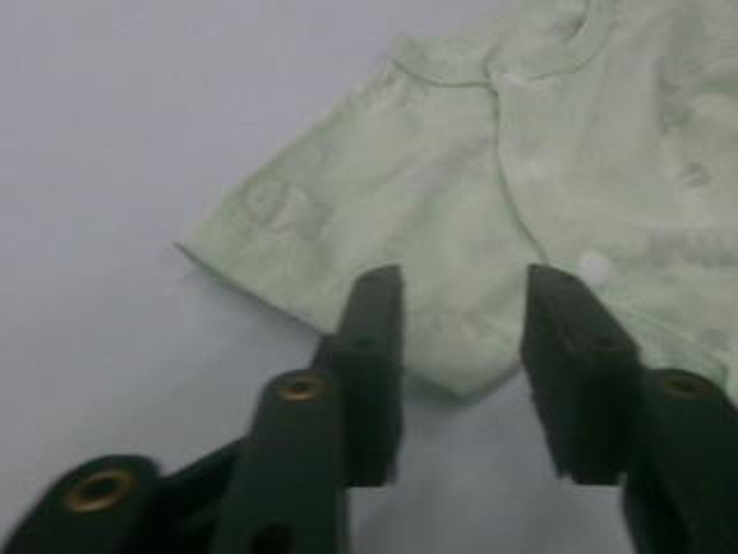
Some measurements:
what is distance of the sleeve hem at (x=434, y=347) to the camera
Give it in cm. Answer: Its depth is about 12.5 cm.
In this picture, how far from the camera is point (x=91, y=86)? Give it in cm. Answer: Depth: 18.6 cm.
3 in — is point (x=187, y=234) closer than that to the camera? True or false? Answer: false
